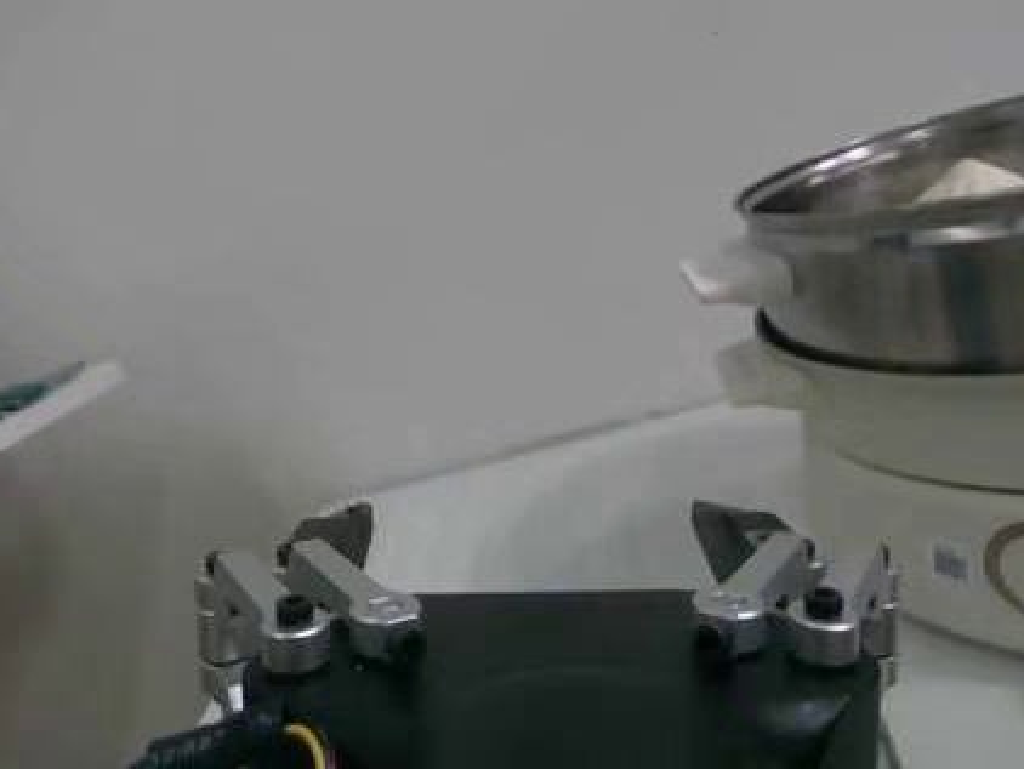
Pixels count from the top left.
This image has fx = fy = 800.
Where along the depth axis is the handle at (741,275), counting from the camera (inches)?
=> Depth: 15.6 in.
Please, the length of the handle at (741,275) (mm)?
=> I'd say 56 mm.
